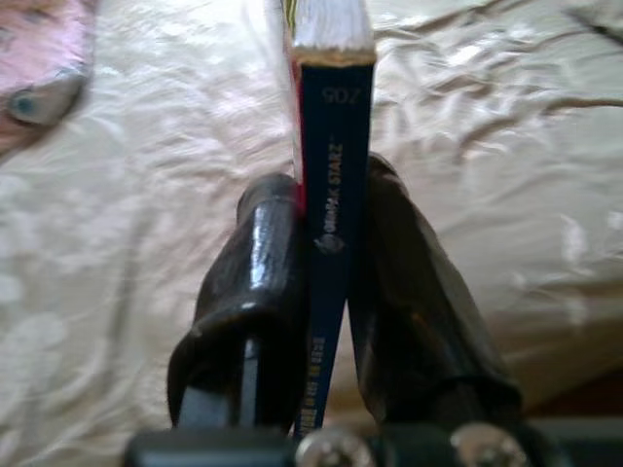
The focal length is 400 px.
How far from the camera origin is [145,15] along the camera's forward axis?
893 mm

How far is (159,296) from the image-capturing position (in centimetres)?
44.3

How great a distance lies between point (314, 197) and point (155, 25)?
3.186 feet

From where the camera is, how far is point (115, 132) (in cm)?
63.6

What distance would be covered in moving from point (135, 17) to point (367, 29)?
1.032 m

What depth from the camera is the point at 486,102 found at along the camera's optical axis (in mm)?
591

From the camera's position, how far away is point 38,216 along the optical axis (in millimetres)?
532

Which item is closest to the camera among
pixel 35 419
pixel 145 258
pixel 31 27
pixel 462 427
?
pixel 462 427

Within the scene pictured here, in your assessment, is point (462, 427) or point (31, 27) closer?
point (462, 427)

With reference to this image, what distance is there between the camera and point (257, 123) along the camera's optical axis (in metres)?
0.619

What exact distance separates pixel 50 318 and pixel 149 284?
4.41 inches

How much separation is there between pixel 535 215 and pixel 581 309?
11.6cm

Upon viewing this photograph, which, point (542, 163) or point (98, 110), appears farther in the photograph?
point (98, 110)

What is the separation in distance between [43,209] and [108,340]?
248 mm

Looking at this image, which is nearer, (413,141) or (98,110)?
(413,141)

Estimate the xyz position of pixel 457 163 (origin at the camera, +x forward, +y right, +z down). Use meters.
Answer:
(0.520, 0.199, -0.088)

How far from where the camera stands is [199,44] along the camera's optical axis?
2.592 feet

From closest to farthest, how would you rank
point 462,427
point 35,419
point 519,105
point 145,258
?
point 462,427 < point 35,419 < point 145,258 < point 519,105

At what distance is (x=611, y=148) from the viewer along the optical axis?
0.506m

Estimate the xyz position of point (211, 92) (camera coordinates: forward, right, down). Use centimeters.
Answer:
(68.3, -17.1, -24.0)

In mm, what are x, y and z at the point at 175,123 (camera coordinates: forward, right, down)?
(638, -219, -175)

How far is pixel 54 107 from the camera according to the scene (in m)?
0.651

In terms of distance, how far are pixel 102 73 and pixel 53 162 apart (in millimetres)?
255
